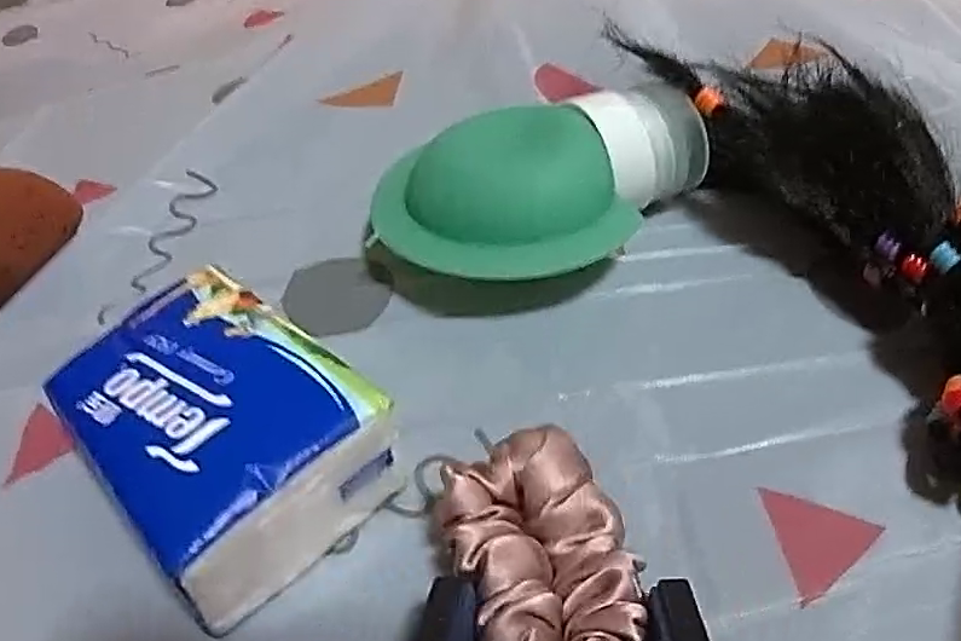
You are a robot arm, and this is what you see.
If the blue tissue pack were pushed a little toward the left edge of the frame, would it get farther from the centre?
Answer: yes
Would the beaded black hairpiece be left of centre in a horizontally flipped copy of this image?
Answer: yes
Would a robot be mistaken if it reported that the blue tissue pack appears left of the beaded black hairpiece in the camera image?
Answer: no
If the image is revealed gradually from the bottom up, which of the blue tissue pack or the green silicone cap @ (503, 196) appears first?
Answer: the blue tissue pack
